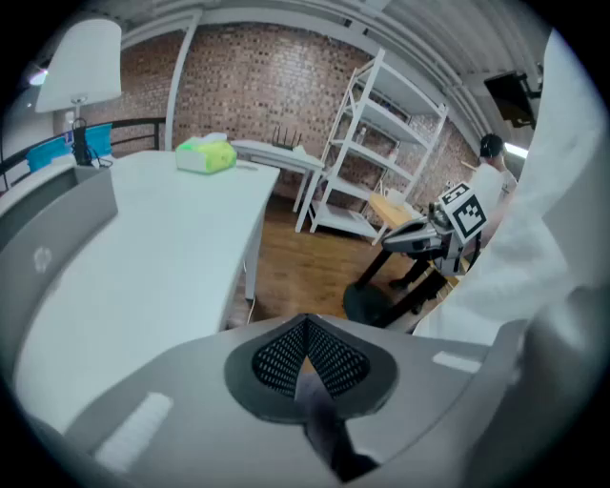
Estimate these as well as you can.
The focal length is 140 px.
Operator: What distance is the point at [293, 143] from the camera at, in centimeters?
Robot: approx. 166.1 centimeters
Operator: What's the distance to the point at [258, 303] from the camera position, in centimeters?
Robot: approx. 88.0 centimeters
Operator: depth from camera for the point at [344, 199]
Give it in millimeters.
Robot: approx. 2136 millimeters
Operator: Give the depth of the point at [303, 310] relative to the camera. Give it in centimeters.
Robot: approx. 93.5 centimeters
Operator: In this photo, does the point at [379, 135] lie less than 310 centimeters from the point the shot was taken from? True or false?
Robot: true
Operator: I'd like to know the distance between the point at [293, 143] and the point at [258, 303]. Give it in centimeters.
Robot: approx. 187.8 centimeters
